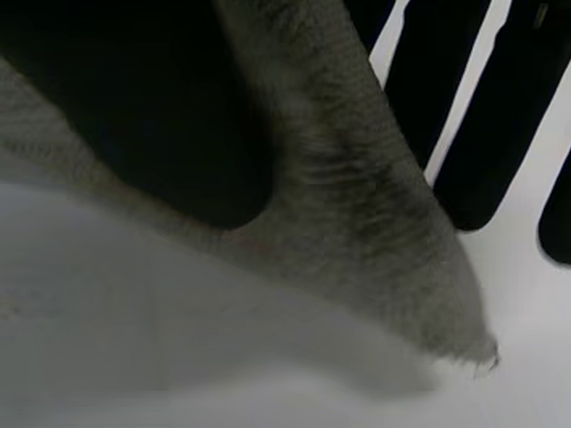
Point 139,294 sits 5.3 in from the camera.
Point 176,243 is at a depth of 5.6 in.
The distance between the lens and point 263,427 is 5.3 in.
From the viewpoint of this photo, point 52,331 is 5.0 in away.
